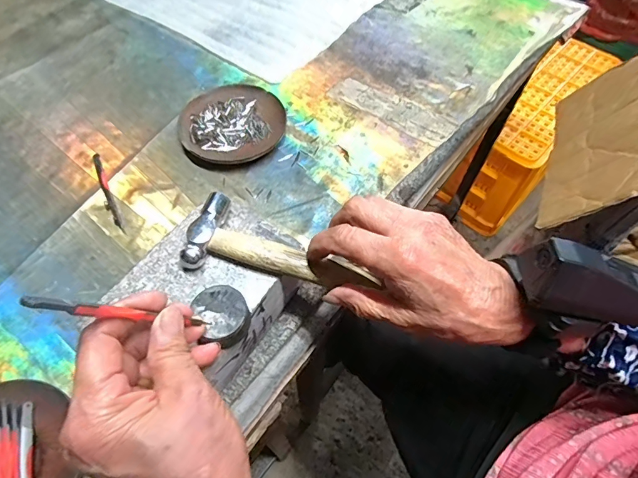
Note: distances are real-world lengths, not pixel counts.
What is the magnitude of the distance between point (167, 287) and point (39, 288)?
146 mm

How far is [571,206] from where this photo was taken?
409 millimetres

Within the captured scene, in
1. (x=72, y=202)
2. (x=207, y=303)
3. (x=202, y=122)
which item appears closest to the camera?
(x=207, y=303)

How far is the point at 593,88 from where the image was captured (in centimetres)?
48.4

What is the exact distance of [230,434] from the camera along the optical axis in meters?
0.192

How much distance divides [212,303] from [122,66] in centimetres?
40.1

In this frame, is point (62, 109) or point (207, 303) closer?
point (207, 303)

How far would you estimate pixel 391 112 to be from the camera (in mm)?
483

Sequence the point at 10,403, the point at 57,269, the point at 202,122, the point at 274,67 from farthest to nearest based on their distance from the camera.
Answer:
the point at 274,67 → the point at 202,122 → the point at 57,269 → the point at 10,403

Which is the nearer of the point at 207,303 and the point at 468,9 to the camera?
the point at 207,303

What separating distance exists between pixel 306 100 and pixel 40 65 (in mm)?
337

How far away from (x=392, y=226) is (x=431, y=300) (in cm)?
4.9

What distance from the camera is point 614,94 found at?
1.471ft

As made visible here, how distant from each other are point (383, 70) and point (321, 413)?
63.4 centimetres

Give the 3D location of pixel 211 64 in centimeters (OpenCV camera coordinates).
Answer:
(-13.8, -22.3, 52.3)

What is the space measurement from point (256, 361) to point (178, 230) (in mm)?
121

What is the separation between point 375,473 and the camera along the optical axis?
76.6 cm

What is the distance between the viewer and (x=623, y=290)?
203 mm

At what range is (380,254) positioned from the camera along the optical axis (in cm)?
23.4

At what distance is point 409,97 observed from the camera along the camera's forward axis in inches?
19.54

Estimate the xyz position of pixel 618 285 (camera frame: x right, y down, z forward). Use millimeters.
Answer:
(147, 23, 202)

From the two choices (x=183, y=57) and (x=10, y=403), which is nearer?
(x=10, y=403)

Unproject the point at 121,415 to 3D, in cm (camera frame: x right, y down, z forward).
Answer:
(-8.7, 7.7, 18.0)
